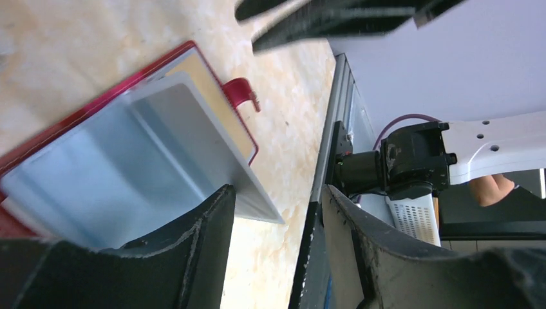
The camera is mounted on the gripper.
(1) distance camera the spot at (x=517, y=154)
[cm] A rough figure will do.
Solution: Roughly 30 cm from the viewpoint.
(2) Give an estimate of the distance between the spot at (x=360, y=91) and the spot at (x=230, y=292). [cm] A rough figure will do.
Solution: It comes to 59 cm.
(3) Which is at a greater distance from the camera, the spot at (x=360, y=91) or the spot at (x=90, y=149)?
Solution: The more distant is the spot at (x=360, y=91).
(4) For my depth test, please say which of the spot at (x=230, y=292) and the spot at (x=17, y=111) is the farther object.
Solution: I think the spot at (x=230, y=292).
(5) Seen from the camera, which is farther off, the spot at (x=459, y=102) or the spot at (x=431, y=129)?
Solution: I'd go with the spot at (x=459, y=102).
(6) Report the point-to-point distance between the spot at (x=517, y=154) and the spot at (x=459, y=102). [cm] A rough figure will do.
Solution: They're about 39 cm apart.
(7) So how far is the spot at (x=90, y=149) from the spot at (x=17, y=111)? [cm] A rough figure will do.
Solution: I get 3 cm.
